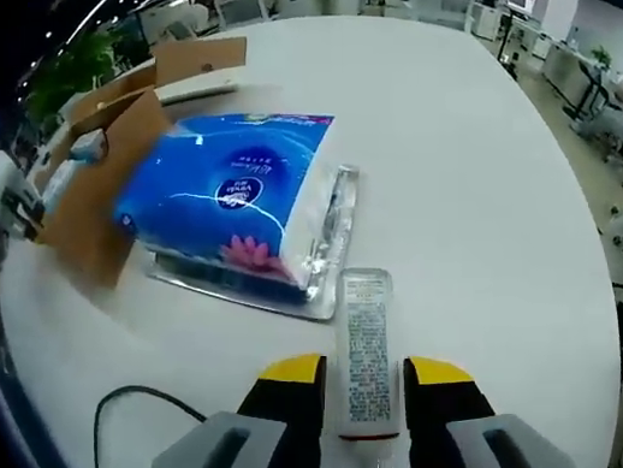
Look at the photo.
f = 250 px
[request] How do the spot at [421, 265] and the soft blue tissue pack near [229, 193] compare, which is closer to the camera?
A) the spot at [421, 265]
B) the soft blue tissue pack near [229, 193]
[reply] B
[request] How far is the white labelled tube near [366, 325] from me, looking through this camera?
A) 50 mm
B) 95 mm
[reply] B
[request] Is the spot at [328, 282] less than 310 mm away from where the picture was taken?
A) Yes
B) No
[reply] A
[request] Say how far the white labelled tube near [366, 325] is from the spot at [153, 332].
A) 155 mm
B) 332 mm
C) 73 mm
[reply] A
